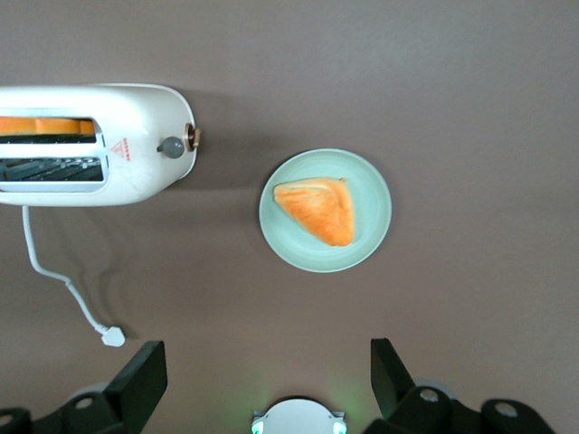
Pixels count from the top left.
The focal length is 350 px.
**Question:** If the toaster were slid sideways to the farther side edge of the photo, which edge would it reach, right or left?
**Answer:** right

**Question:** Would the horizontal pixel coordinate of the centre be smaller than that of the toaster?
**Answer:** no

